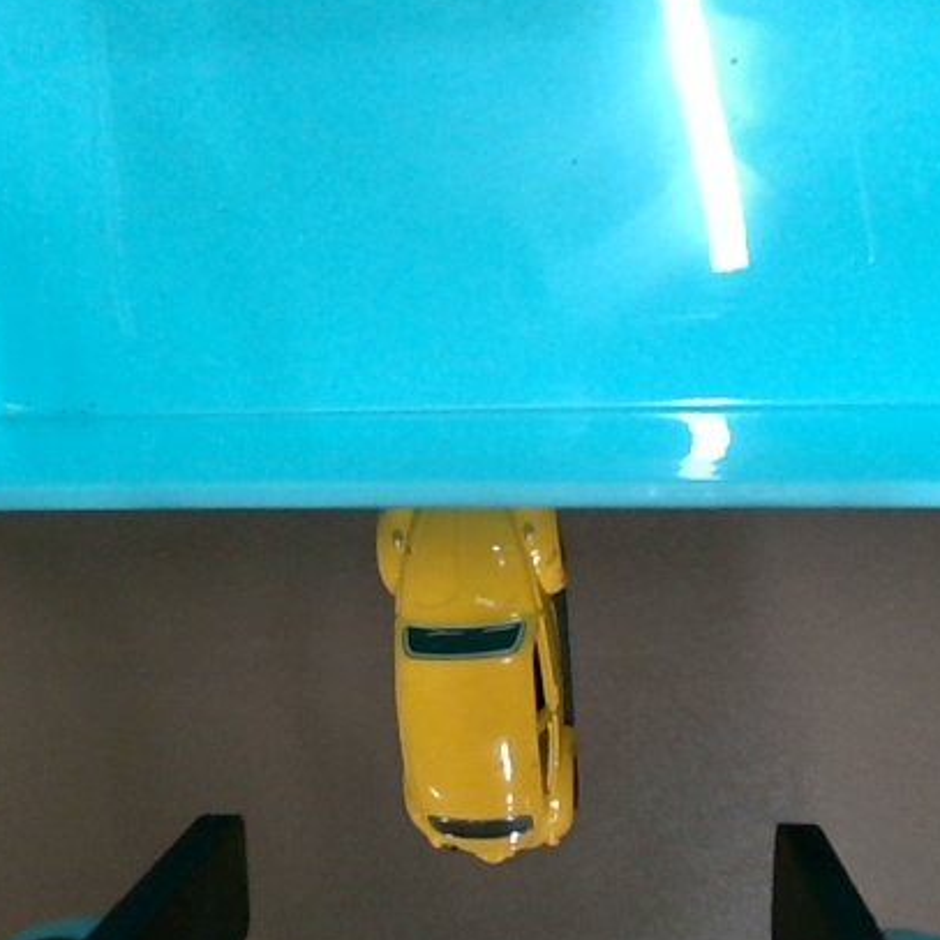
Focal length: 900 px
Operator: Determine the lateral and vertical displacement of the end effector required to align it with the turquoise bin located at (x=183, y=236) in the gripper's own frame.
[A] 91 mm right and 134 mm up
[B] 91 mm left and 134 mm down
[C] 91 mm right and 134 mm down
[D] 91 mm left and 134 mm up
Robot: [D]
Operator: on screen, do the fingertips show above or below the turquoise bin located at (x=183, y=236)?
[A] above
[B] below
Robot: [B]
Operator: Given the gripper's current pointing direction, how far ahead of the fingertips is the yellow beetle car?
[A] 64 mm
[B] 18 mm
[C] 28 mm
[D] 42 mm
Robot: [A]
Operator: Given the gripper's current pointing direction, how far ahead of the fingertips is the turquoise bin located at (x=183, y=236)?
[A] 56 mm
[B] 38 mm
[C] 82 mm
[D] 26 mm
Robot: [C]
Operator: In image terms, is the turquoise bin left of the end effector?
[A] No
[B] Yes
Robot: [B]
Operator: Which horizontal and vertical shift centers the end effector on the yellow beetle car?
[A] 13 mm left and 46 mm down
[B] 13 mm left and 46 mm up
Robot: [B]
